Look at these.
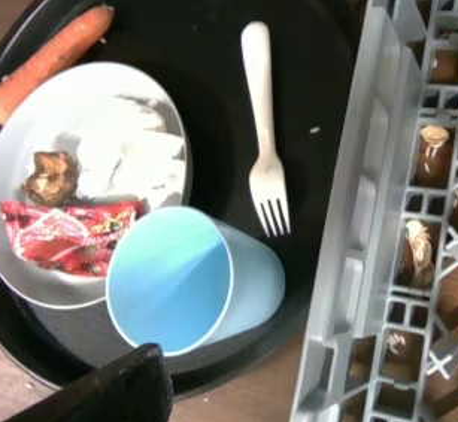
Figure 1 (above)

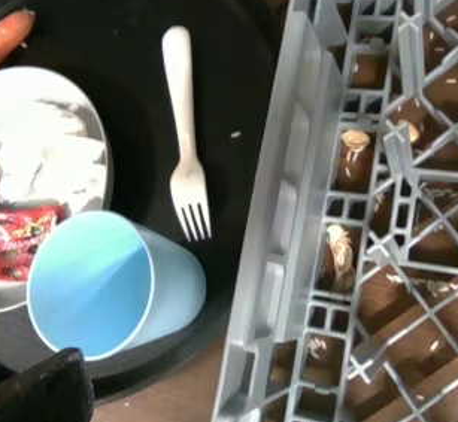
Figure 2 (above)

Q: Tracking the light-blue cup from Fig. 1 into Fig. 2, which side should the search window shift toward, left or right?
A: Left.
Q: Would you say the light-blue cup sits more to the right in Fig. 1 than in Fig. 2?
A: Yes.
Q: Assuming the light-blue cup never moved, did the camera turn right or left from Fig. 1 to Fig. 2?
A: Right.
